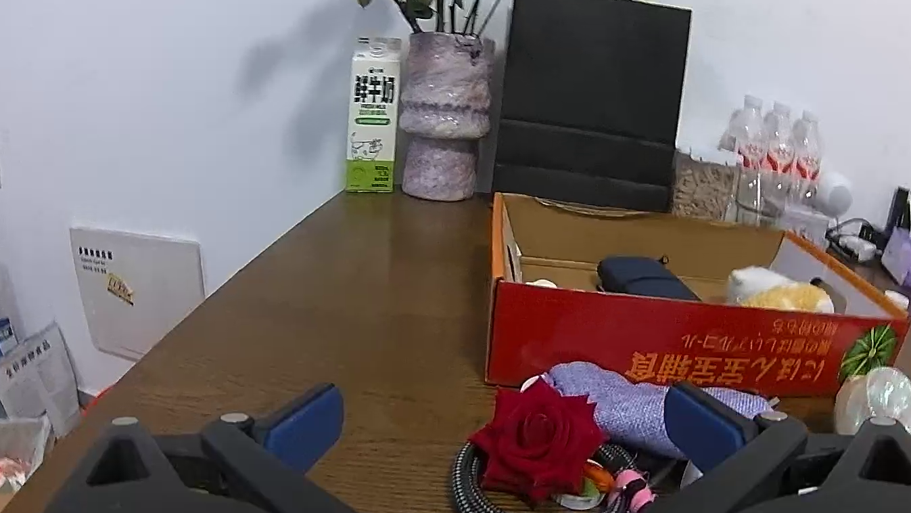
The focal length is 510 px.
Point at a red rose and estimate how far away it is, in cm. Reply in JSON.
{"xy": [540, 436], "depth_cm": 21.4}
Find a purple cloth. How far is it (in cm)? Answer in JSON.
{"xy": [627, 409], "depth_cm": 24.5}
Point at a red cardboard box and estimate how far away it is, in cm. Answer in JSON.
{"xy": [709, 342], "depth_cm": 29.8}
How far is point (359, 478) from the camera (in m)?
0.226
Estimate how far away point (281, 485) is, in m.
0.069
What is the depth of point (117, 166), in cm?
82.8
